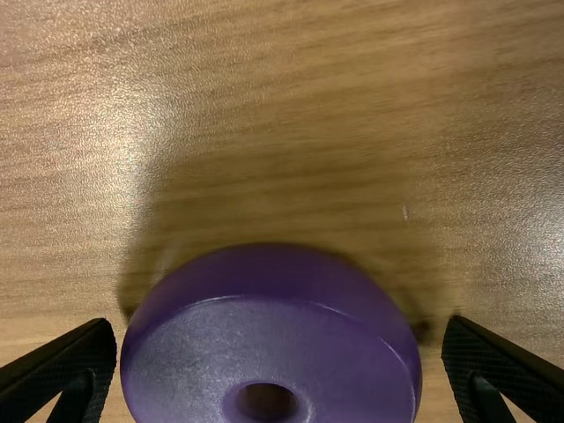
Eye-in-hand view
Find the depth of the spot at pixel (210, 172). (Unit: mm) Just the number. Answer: 81
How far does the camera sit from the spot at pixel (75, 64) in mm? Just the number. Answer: 72
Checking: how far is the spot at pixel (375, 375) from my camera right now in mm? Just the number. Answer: 76
